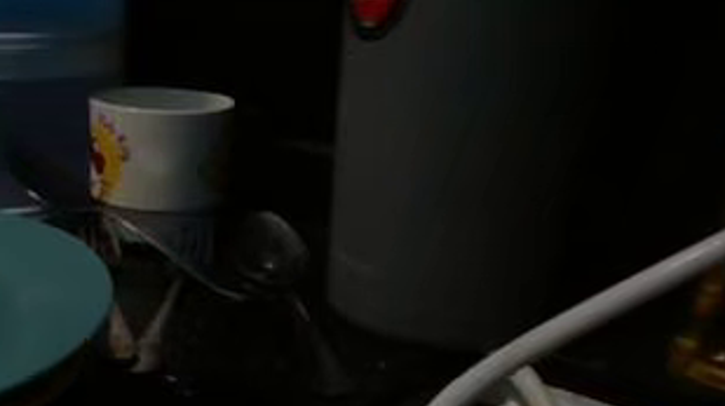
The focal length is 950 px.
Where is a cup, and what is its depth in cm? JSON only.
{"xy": [160, 141], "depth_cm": 52.0}
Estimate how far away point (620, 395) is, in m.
0.428
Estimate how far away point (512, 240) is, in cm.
41.7
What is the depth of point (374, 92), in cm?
41.4
